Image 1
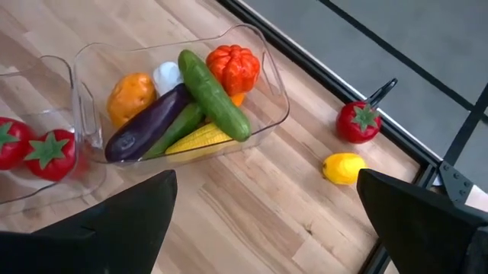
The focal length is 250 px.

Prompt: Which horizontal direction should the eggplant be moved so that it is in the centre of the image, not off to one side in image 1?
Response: Right

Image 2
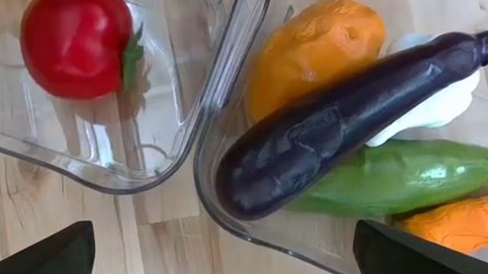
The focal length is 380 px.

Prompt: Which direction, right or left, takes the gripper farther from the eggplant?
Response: Left

